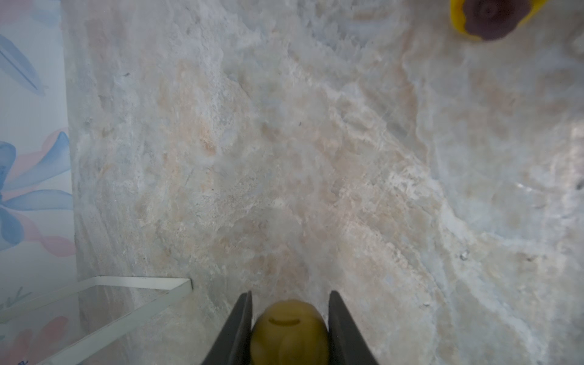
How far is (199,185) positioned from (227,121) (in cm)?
6.3

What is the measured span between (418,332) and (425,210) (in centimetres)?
6.9

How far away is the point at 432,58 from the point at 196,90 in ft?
0.581

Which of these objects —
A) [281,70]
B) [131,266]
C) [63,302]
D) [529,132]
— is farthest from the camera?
[63,302]

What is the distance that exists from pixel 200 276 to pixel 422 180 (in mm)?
201

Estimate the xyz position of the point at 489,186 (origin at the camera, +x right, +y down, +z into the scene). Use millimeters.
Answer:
(102, 0, 102)

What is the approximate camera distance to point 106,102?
0.251 m

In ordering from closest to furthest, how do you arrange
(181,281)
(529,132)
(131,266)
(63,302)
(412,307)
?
(529,132), (412,307), (181,281), (131,266), (63,302)

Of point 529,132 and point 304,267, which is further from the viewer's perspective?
point 304,267

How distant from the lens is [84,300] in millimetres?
323

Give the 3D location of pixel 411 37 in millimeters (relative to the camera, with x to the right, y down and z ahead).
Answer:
(68, -77, 112)

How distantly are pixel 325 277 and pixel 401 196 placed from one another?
2.82 inches

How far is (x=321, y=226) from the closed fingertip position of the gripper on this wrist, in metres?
0.060

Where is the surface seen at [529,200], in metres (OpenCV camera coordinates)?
(0.115, 0.006, 0.096)

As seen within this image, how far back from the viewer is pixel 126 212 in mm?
250

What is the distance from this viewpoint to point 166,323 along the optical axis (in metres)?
0.231

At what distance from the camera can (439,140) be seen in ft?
0.361

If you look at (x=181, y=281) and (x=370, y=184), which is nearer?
(x=370, y=184)

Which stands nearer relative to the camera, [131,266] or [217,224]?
[217,224]

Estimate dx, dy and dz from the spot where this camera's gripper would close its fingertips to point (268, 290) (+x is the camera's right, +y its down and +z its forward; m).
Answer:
(-0.015, 0.027, 0.072)

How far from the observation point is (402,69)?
115 millimetres

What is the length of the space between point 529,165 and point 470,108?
35 millimetres

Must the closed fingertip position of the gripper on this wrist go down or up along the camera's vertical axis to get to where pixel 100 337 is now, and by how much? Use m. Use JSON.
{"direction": "down", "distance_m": 0.045}

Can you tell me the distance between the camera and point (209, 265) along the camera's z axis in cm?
19.3

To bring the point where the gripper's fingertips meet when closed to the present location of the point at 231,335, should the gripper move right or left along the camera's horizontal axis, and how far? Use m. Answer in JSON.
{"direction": "left", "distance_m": 0.018}

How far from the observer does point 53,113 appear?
0.312 m

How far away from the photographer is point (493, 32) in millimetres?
86
